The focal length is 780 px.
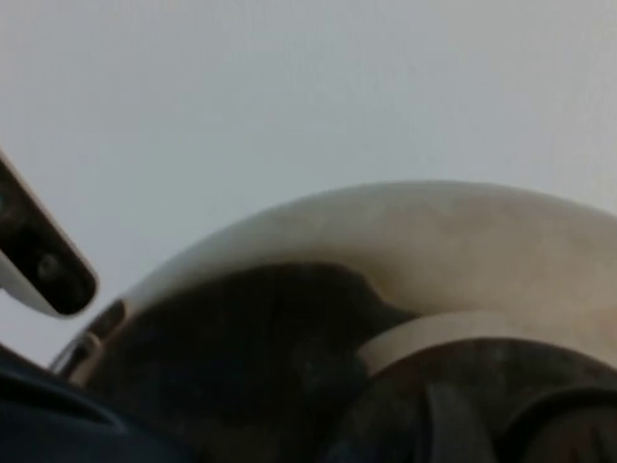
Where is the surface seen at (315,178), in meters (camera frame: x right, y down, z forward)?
(0.005, -0.034, 0.497)

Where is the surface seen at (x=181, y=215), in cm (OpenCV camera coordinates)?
(-9.1, -1.2, 55.5)

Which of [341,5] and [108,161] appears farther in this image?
[108,161]

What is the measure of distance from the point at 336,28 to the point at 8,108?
0.288 metres

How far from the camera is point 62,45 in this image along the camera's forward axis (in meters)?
0.563

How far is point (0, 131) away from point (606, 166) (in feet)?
1.471

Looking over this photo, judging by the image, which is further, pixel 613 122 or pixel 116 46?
pixel 116 46

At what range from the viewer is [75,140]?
22.92 inches

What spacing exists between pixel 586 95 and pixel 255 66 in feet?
0.658

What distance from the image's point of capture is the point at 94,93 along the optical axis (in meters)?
0.562

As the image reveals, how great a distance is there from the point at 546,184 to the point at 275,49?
183 mm

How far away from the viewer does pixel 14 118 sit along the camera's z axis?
1.982ft

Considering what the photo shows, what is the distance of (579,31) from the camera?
1.320ft

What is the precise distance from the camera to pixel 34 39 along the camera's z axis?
573 mm

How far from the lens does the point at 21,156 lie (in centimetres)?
61.0

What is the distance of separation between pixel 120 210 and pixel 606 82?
34.6 cm

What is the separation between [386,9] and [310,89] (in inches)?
2.66

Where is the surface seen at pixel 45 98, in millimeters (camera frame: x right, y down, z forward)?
(-198, -100, 584)

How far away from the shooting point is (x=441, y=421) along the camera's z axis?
0.336ft

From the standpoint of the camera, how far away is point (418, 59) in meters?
0.446

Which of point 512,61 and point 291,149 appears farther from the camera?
point 291,149
